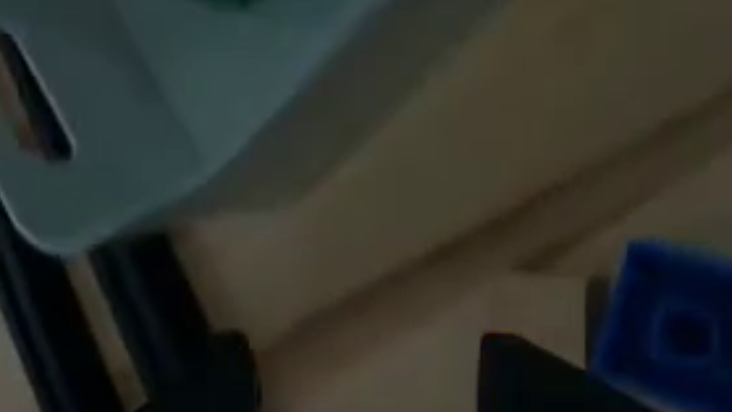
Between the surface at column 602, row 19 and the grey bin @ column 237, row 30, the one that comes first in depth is the surface at column 602, row 19.
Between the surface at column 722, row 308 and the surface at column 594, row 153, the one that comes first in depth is the surface at column 722, row 308.
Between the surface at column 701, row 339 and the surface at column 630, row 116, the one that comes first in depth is the surface at column 701, row 339.
